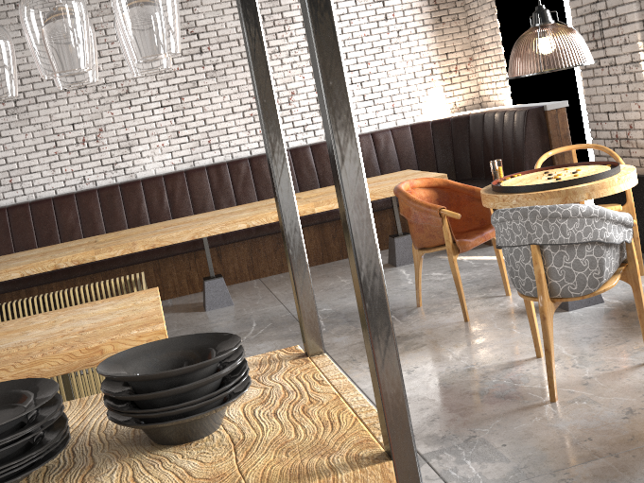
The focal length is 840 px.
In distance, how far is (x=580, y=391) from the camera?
4044 millimetres

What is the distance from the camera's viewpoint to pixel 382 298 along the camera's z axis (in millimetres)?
1203

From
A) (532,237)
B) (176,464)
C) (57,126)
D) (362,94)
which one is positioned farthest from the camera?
(362,94)

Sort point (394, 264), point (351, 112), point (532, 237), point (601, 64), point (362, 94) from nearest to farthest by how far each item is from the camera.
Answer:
point (351, 112) → point (532, 237) → point (601, 64) → point (394, 264) → point (362, 94)

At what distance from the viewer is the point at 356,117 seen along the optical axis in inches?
359

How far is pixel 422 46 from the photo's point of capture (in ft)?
30.2

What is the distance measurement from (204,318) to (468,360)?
110 inches

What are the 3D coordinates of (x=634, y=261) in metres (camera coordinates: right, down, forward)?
(1.50, 0.09, 4.12)

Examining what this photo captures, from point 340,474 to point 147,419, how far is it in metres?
0.39

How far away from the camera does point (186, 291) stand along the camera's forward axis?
795 centimetres

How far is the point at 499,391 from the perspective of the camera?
422 centimetres

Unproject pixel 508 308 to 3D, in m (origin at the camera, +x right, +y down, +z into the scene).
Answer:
(1.21, 0.43, 5.59)

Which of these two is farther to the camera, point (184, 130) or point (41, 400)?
point (184, 130)

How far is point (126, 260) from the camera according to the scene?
7752mm

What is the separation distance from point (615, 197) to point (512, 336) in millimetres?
2089

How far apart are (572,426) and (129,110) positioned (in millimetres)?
6149

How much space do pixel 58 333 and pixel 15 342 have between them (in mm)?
191

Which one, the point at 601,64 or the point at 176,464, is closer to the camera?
the point at 176,464

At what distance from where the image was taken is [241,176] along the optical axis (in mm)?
8419

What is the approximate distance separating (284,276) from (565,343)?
144 inches

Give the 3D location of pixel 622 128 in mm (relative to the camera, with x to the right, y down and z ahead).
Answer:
(2225, -844, 6275)

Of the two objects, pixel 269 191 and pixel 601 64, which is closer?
pixel 601 64

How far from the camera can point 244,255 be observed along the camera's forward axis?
316 inches
